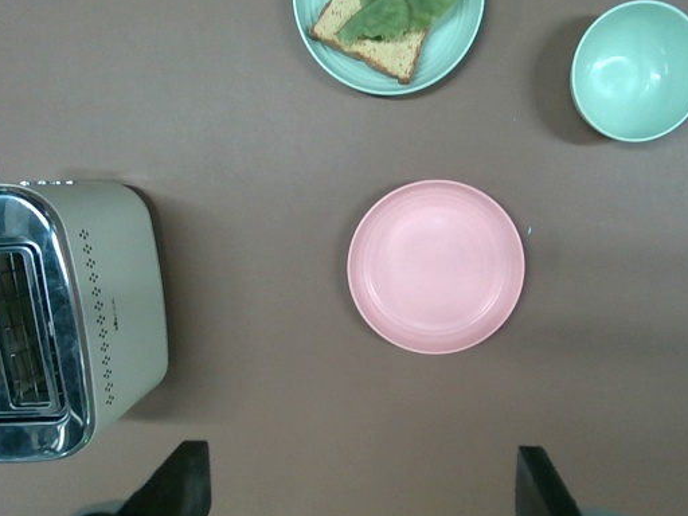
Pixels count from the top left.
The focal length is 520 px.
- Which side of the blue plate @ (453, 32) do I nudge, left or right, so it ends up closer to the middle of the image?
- Right
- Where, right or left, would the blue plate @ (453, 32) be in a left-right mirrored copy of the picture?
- Left
